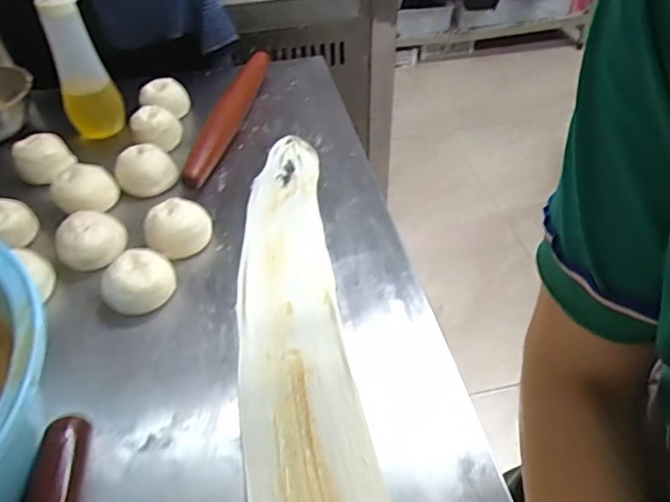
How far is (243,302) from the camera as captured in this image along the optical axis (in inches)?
22.53

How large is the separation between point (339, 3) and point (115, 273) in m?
0.725

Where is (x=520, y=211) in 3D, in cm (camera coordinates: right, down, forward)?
(69.5, -14.7, 198.0)

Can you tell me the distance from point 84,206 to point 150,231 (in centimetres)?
13.1

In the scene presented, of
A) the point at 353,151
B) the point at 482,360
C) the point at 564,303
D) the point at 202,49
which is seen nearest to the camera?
the point at 564,303

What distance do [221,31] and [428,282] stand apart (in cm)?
104.2

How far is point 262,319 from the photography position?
0.558 metres

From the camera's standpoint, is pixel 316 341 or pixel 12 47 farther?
pixel 12 47

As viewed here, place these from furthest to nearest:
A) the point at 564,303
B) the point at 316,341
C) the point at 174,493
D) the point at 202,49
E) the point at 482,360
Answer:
1. the point at 482,360
2. the point at 202,49
3. the point at 316,341
4. the point at 174,493
5. the point at 564,303

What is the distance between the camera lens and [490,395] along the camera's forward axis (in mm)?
1452

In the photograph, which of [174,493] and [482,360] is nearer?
[174,493]

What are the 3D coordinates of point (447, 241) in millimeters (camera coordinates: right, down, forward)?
(392, -32, 1845)

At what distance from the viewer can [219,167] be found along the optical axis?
2.478ft

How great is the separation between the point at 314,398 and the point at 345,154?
1.285ft

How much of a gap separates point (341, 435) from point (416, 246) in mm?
1379

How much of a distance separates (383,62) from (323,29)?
152 millimetres

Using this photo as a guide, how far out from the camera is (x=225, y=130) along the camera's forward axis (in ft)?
2.648

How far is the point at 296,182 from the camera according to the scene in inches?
28.45

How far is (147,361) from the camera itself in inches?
21.38

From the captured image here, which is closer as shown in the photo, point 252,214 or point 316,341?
point 316,341

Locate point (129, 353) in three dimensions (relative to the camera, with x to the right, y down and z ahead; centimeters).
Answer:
(-21.3, 10.6, 54.8)

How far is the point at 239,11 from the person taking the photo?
0.984m

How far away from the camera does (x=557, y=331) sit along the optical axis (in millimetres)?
308
